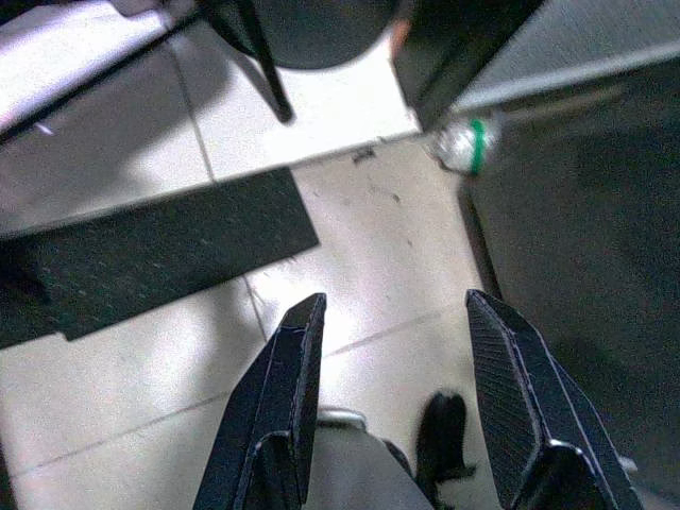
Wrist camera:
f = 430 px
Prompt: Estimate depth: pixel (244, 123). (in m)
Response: 0.667 m

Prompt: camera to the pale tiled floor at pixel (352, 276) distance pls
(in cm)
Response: 68.7 cm

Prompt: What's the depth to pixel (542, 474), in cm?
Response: 6.9 cm

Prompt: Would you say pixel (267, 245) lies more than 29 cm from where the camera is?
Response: yes

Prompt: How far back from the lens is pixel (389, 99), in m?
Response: 0.724 m

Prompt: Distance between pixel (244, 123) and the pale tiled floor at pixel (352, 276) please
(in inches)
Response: 11.3 in

